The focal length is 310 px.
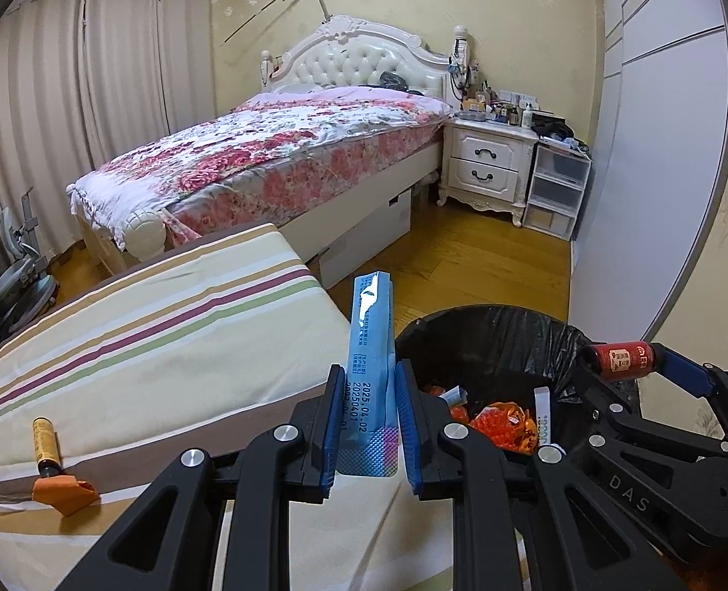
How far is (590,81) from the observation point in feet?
3.780

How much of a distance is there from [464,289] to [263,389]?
115.1 centimetres

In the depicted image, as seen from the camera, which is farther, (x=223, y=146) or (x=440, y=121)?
(x=440, y=121)

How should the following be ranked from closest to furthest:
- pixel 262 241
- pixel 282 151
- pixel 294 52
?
pixel 262 241 < pixel 282 151 < pixel 294 52

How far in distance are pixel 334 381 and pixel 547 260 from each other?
1.607 metres

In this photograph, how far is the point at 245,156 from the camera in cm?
70.7

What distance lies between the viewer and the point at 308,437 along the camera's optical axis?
0.253ft

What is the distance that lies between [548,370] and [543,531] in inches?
12.44

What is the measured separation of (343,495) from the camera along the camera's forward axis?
0.139m

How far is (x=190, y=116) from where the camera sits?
2.320 metres

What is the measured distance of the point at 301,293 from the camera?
0.264 meters

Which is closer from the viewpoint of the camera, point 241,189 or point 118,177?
point 241,189

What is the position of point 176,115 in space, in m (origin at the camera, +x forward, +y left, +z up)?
(2.181, 1.805, 1.725)

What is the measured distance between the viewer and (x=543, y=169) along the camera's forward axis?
1410 millimetres

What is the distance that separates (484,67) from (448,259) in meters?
1.376

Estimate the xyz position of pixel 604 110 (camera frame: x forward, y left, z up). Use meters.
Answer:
(0.997, -1.222, 0.951)

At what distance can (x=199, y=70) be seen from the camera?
2131 mm

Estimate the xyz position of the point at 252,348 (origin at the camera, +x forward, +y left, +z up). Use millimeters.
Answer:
(219, 84, -40)

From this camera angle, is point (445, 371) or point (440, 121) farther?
point (440, 121)

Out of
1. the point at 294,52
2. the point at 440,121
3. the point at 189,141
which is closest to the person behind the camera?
the point at 189,141

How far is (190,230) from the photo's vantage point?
21.81 inches

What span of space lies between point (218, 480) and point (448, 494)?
57mm

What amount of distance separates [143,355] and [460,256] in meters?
1.392
